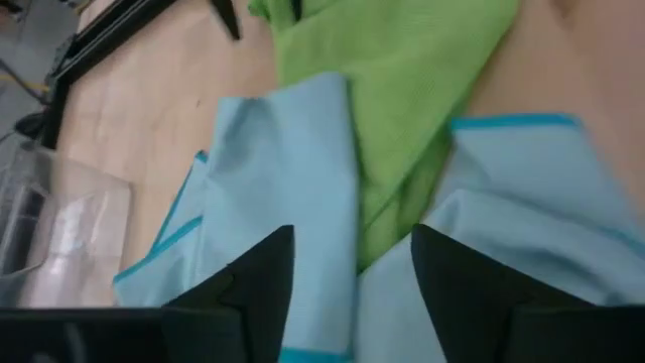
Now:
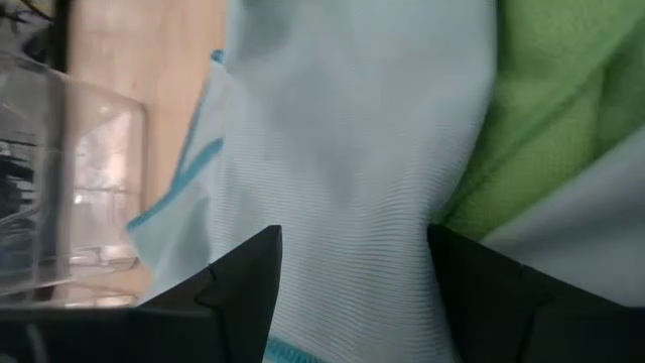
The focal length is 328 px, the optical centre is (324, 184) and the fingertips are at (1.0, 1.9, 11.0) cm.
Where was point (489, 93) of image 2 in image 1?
[357, 191]
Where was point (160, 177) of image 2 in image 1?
[140, 244]
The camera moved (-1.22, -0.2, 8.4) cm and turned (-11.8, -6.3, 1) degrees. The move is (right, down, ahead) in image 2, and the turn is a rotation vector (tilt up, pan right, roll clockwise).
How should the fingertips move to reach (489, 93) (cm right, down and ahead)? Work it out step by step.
In image 1: (357, 191)
Lens distortion: small
With the camera's turn undone = (357, 191) rotated by (11.8, 6.3, -1) degrees = (395, 121)
Shift in x = 395 - 489 = -94 px
Pixels from centre = 395 - 324 = 71 px
Depth = (focal length · move right - pixels from centre · move ahead) / shift = (328 · (-1.22) - 71 · 8.4) / (-94) = (-400.16 - 596.4) / (-94) = -996.56 / (-94) = 10.6 cm
Right of the camera = (x - centre x) · depth / focal length = (489 - 324) · 10.6 / 328 = 5.3 cm
Down from the camera = (y - centre y) · depth / focal length = (93 - 184) · 10.6 / 328 = -2.9 cm
Offset = (right, down, depth) - fingertips = (5.3, -2.9, 10.6) - (1.0, 1.9, 11.0) = (4.3, -4.8, -0.4) cm
Between the fingers? no
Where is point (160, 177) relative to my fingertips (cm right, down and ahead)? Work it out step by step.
In image 1: (140, 244)
Lens distortion: small
With the camera's turn undone = (140, 244) rotated by (11.8, 6.3, -1) degrees = (188, 177)
Shift in x = 188 - 160 = 28 px
Pixels from centre = 188 - 324 = -136 px
Depth = (focal length · move right - pixels from centre · move ahead) / shift = (328 · (-1.22) - (-136) · 8.4) / 28 = (-400.16 - (-1142.4)) / 28 = 742.24 / 28 = 26.5 cm
Right of the camera = (x - centre x) · depth / focal length = (160 - 324) · 26.5 / 328 = -13.2 cm
Down from the camera = (y - centre y) · depth / focal length = (177 - 184) · 26.5 / 328 = -0.6 cm
Offset = (right, down, depth) - fingertips = (-13.2, -0.6, 26.5) - (1.0, 1.9, 11.0) = (-14.2, -2.5, 15.5) cm
Between the fingers? no
